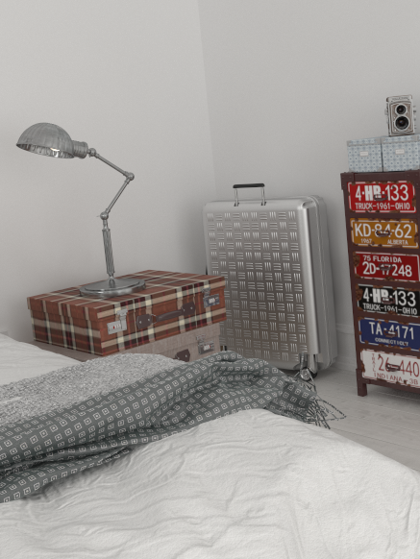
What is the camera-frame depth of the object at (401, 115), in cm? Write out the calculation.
Edges: (399, 95), (399, 135)
Actual span parallel to the image plane ≈ 15.7 cm
Apparent span = 135 - 95 = 40 px
Focal length ≈ 850 px
Distance from the camera = focal length · actual span / apparent span = 850 · 15.7 / 40 = 333.6 cm
